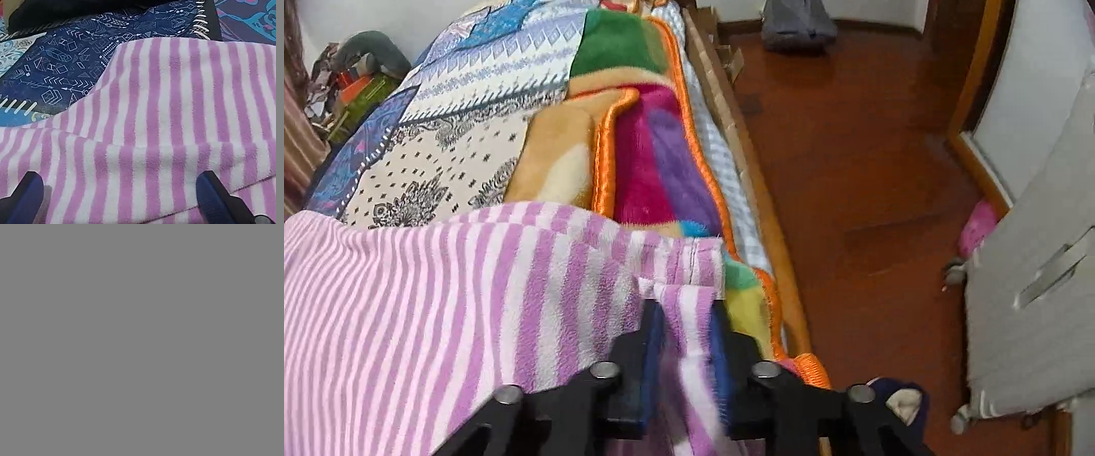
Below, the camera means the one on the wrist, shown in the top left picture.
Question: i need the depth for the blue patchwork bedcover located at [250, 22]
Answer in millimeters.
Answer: Looks like 200 mm.

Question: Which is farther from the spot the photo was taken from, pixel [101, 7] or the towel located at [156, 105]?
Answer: The farther one is pixel [101, 7].

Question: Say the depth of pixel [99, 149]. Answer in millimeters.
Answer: About 125 mm from the camera.

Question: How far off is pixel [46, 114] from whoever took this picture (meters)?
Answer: The depth is 0.183 m.

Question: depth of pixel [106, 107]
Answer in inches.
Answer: It's about 5.9 in away.

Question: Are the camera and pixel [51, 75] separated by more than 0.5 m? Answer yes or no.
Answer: no

